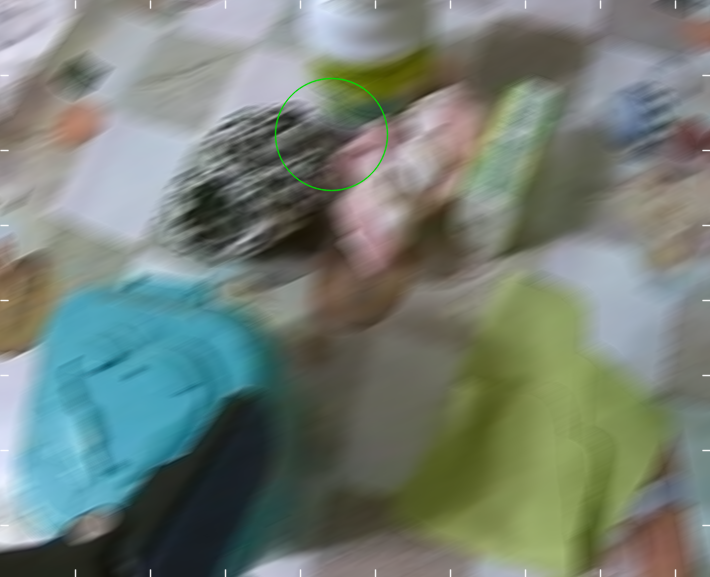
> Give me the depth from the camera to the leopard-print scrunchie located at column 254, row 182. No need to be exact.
The depth is 0.24 m.
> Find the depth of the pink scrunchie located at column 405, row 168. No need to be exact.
The camera is 0.24 m from the pink scrunchie located at column 405, row 168.
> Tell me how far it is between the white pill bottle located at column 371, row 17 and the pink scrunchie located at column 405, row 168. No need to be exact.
About 0.06 m apart.
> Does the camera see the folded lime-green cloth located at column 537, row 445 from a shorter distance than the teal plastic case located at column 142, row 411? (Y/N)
N
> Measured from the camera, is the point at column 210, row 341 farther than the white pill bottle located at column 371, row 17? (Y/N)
N
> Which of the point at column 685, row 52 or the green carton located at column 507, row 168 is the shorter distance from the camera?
The nearer one is the green carton located at column 507, row 168.
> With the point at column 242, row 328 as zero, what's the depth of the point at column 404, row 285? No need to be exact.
It's 0.09 m farther away.
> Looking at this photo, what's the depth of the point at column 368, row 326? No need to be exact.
I'd estimate 0.26 m.
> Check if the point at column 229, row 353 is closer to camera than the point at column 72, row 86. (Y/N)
Y
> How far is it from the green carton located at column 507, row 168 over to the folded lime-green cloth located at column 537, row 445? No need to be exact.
About 0.11 m, straight-line.
